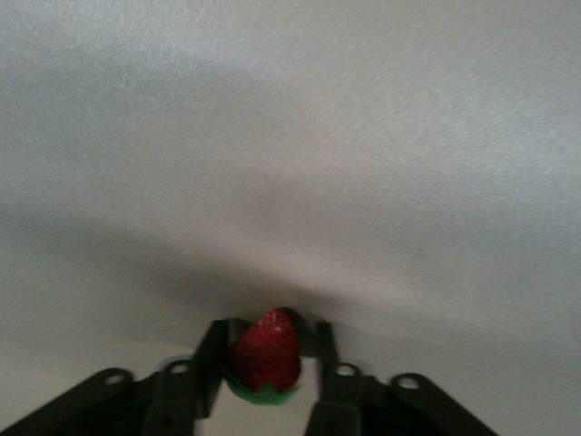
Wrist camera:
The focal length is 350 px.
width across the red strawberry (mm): 27
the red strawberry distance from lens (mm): 136
